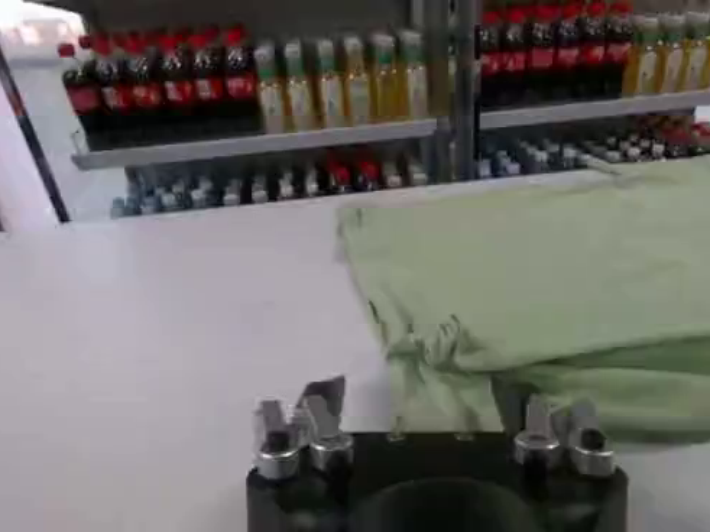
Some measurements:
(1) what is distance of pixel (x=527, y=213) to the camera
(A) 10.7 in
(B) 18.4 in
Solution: (B)
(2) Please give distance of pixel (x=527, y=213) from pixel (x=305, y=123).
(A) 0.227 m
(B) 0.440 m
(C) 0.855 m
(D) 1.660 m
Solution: (C)
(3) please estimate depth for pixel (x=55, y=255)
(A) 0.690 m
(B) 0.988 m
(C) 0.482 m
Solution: (C)
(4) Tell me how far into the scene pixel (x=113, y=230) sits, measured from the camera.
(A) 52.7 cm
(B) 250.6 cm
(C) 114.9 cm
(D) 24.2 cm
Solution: (A)
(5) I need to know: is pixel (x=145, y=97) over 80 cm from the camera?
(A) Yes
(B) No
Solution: (A)
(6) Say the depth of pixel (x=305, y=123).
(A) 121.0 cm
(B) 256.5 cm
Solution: (A)
